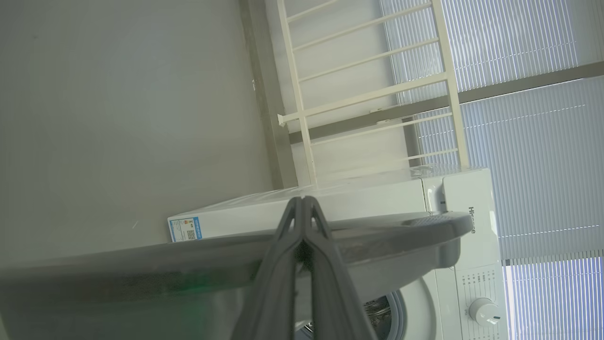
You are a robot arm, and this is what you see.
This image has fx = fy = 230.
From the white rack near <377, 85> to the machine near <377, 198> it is 86.0cm.
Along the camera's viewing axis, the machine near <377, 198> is 45.6cm out.
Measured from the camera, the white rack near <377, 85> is 114.5cm away.
